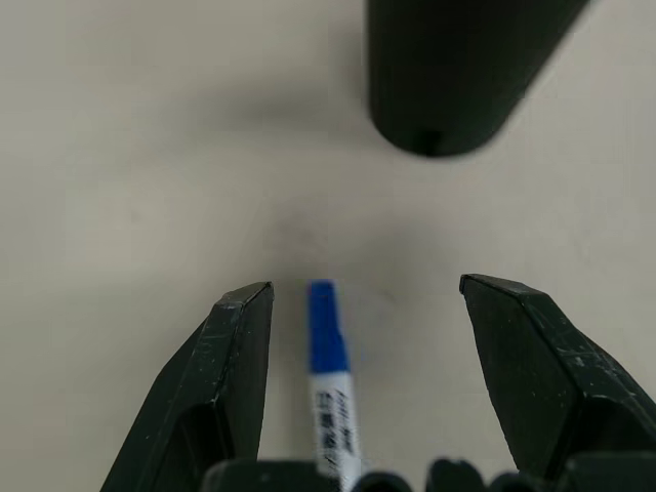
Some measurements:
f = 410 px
From the lens, pixel (549,342) is about 0.068 m away.
The camera is separated from pixel (216,394) by 0.061 m.
The image puts pixel (539,370) at a depth of 0.070 m.
The distance separating pixel (549,342) and pixel (216,394) is roughly 0.055 m.
